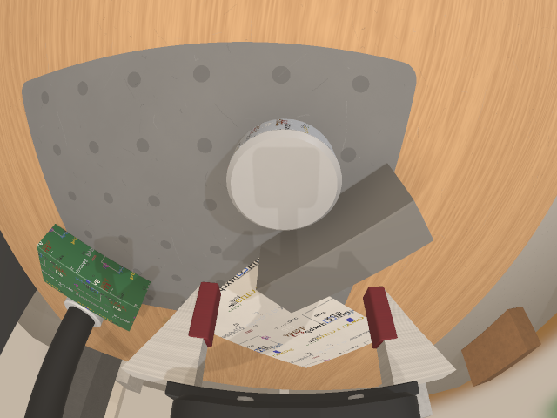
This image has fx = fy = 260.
distance the can seen at (284, 175) and the block seen at (343, 243)
Answer in cm. 6.4
depth check: the block seen at (343, 243) vs the box seen at (90, 278), which is farther box
Distance, pixel (502, 68) to the box seen at (90, 278)? Answer in cm. 49.8
Quick one: depth of pixel (441, 276)? Answer in cm. 29.7
How far from the camera would you say pixel (502, 68) is? Answer in cm. 14.2
In three-dimensional space, how far apart are pixel (384, 72) and pixel (441, 276)? Answer in cm. 27.9
